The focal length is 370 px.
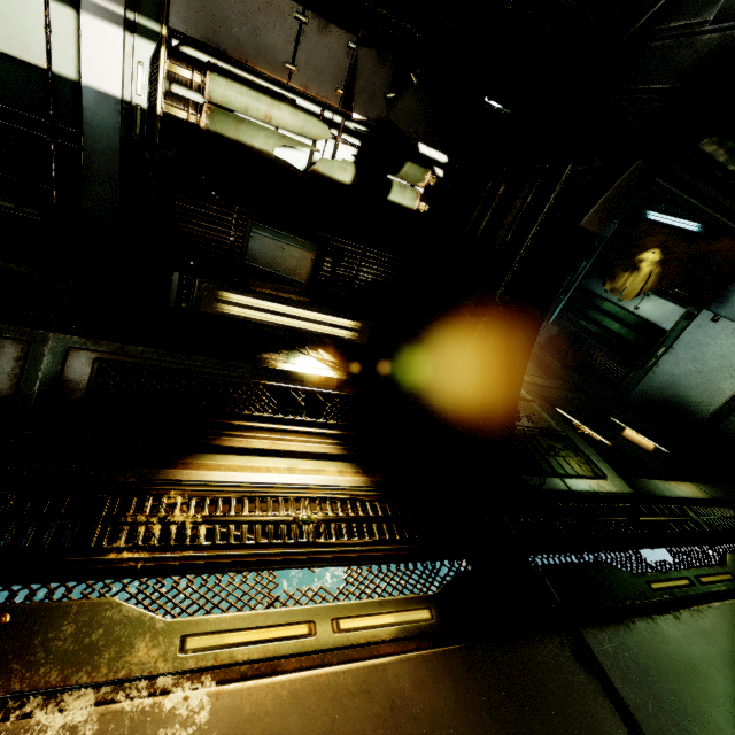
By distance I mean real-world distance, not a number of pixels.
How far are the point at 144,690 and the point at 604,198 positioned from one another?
4.02 m

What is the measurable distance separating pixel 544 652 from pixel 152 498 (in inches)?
105

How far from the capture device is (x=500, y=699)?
2027mm

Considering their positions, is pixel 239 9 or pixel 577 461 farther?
pixel 577 461

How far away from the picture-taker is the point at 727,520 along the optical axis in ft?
15.3

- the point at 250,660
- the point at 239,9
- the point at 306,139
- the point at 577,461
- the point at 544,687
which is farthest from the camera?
the point at 577,461

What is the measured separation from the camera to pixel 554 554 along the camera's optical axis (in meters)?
3.20

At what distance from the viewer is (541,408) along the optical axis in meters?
5.56

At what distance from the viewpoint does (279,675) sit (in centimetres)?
177

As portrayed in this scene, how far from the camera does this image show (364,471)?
3.13 meters

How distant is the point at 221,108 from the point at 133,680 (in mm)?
4409

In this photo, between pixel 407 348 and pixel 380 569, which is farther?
pixel 407 348

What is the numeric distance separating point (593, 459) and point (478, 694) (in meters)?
3.66

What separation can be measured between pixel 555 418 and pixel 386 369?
10.3 ft

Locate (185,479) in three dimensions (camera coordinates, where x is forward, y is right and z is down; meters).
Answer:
(2.47, -1.22, 0.75)

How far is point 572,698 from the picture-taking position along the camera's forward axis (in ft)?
7.12

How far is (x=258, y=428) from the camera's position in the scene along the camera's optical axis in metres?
3.01

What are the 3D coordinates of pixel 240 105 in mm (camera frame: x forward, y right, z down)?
(3545, -1224, -2531)

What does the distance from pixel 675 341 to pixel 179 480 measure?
10531mm

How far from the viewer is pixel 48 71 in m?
3.12

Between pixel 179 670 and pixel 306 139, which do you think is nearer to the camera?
pixel 179 670

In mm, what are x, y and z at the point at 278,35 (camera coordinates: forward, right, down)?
(3332, -807, -3014)

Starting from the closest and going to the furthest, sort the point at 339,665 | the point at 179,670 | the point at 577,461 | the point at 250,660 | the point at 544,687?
the point at 179,670, the point at 250,660, the point at 339,665, the point at 544,687, the point at 577,461
